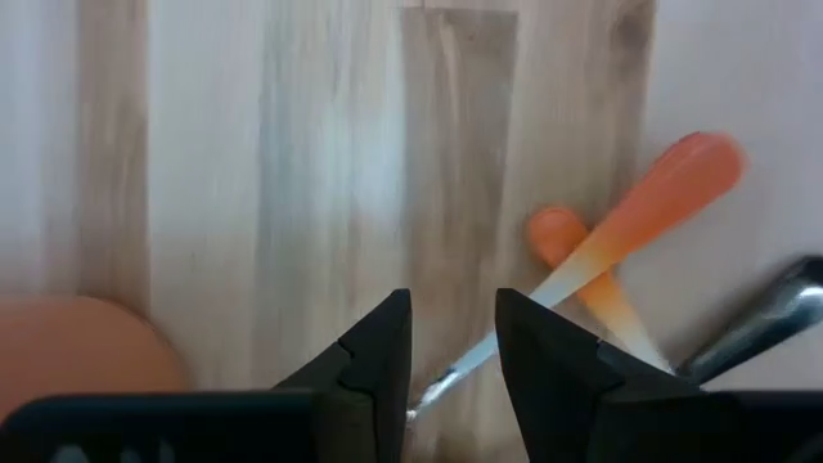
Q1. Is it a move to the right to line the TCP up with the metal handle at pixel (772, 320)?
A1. yes

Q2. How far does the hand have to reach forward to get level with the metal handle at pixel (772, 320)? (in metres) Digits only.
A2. 0.02

